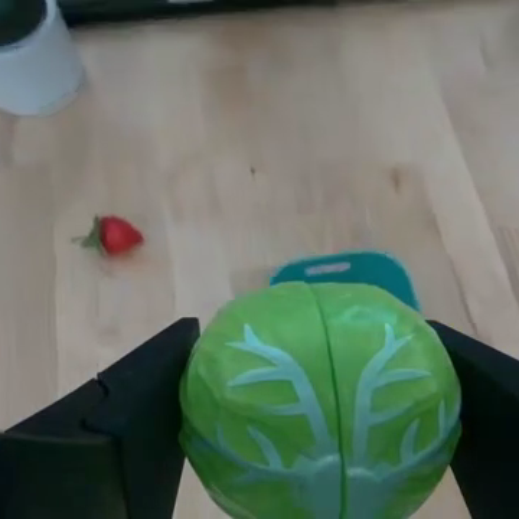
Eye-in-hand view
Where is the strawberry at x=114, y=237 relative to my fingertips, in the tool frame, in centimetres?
Left 13.7cm, down 5.1cm, forward 25.9cm.
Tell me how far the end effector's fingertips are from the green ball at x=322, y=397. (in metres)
0.039m.
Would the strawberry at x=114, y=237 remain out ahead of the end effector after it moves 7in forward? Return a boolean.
True
